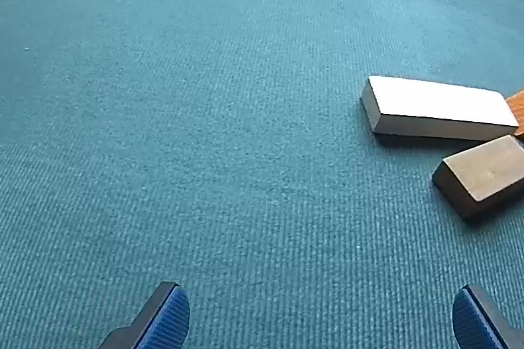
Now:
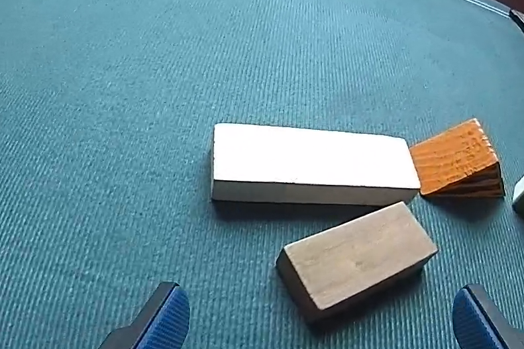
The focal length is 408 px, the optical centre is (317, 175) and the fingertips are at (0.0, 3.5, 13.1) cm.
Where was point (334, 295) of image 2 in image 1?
[482, 193]
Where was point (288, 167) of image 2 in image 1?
[430, 107]
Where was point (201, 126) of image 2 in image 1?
[347, 81]
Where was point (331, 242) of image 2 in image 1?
[473, 157]
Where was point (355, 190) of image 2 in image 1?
[475, 125]
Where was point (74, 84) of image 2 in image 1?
[224, 49]
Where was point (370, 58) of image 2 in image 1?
[453, 37]
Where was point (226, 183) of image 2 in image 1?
[389, 117]
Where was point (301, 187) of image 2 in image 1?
[439, 121]
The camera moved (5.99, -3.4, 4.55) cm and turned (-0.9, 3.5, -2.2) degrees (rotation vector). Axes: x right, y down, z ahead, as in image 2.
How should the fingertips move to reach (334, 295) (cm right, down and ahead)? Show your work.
Match in image 1: (482, 193)
Lens distortion: too large to triangulate
Estimated depth ≈ 13.7 cm
Right of the camera ≈ 0.6 cm
Down from the camera ≈ 4.2 cm
Offset = (right, down, depth) - fingertips = (0.6, 4.2, 13.7) - (0.0, 3.5, 13.1) = (0.6, 0.7, 0.6) cm
If I closed now, would that point be between the fingertips? yes
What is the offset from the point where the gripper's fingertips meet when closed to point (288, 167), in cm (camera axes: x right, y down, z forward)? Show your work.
Match in image 1: (430, 107)
Lens distortion: small
With the camera's turn undone = (430, 107) rotated by (0.9, -3.5, 2.2) degrees = (406, 105)
Shift in x = 406 - 288 = 118 px
Pixels from centre = 406 - 317 = 89 px
Depth = (focal length · move right - pixels from centre · move ahead) / shift = (408 · 5.99 - 89 · 4.55) / 118 = (2443.92 - 404.95) / 118 = 2038.97 / 118 = 17.3 cm
Right of the camera = (x - centre x) · depth / focal length = (288 - 317) · 17.3 / 408 = -1.2 cm
Down from the camera = (y - centre y) · depth / focal length = (167 - 175) · 17.3 / 408 = -0.3 cm
Offset = (right, down, depth) - fingertips = (-1.2, -0.3, 17.3) - (0.0, 3.5, 13.1) = (-1.2, -3.8, 4.2) cm
If I closed now, would that point be between the fingertips? no
